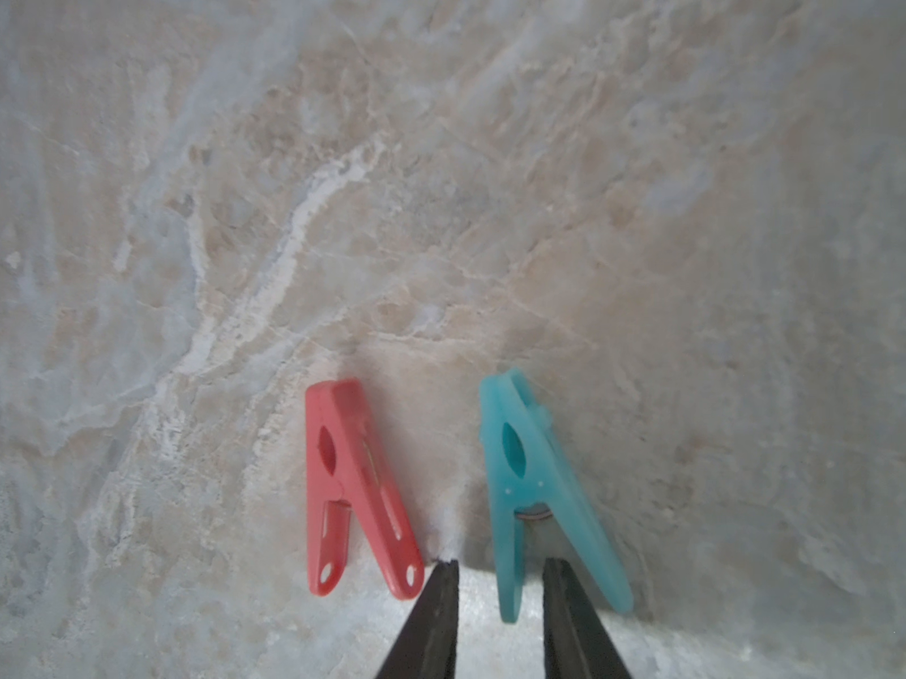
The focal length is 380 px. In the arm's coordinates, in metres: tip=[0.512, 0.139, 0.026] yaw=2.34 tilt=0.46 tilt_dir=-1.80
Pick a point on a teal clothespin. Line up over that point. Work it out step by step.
Teal clothespin: pixel (530, 464)
Where the gripper would land: (503, 576)
Offset right in the image ~ 0.008 m
Offset up in the image ~ 0.030 m
Image right, in the arm's axes = (cos(yaw), sin(yaw)) = (cos(2.34), sin(2.34)) = (-0.696, 0.718)
Image up, in the arm's axes = (-sin(yaw), cos(yaw)) = (-0.718, -0.696)
Move = offset right * image right + offset up * image up = 0.008 * (-0.696, 0.718) + 0.030 * (-0.718, -0.696) = (-0.027, -0.015) m
Target = tip + move = (0.512, 0.139) + (-0.027, -0.015) = (0.485, 0.124) m
Distance to move = sqrt((-0.027)**2 + (-0.015)**2) = 0.031 m
Lined up to begin with (within 0.02 m)? 0.031 >= 0.02, so no
